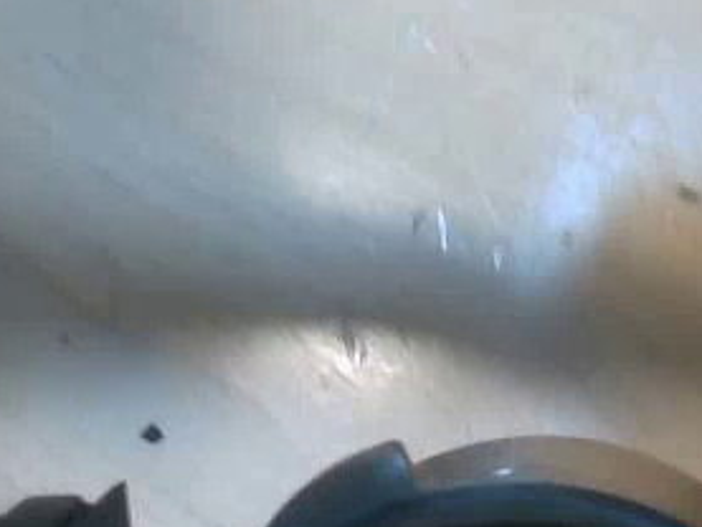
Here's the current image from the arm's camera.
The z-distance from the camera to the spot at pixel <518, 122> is 253 mm.
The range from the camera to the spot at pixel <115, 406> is 282 mm.
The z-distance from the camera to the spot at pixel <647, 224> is 249 mm.
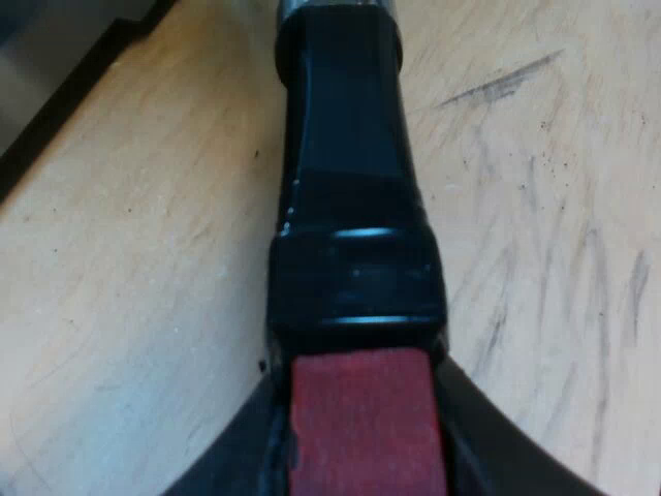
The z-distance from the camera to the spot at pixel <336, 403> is 82 mm.
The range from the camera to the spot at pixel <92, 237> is 231 mm.
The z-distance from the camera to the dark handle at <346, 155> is 104 mm.
